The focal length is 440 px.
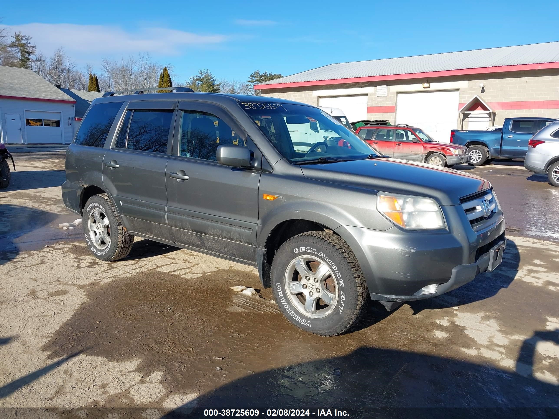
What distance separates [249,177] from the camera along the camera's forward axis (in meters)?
3.87

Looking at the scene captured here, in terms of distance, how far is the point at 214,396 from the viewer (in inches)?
109

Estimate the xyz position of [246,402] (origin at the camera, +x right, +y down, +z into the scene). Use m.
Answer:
(-0.20, 1.18, 2.71)

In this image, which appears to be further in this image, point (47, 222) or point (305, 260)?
point (47, 222)

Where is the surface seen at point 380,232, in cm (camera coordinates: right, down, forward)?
(73, 17, 318)

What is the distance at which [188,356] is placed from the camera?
3256 millimetres

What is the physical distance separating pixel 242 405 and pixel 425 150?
612 inches

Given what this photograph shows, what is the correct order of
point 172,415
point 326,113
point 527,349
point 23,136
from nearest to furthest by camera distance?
point 172,415, point 527,349, point 326,113, point 23,136

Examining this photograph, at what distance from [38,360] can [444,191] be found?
3.20 meters

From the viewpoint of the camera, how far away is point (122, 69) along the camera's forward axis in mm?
64562

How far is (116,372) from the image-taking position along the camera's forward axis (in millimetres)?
3031

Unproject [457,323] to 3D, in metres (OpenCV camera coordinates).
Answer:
(1.55, 0.99, 3.87)

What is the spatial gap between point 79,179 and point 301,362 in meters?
3.85

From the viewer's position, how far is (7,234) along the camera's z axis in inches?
264

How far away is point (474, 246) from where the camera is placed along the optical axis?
10.9 feet

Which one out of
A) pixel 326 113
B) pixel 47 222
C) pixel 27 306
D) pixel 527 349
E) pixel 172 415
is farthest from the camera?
pixel 47 222

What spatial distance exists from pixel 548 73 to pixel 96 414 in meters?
23.7

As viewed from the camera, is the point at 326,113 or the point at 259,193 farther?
the point at 326,113

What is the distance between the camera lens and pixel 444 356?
10.8ft

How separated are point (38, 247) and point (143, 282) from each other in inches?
88.3

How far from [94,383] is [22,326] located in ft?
4.09

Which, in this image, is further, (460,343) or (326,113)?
(326,113)

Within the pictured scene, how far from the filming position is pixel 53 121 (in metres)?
36.8
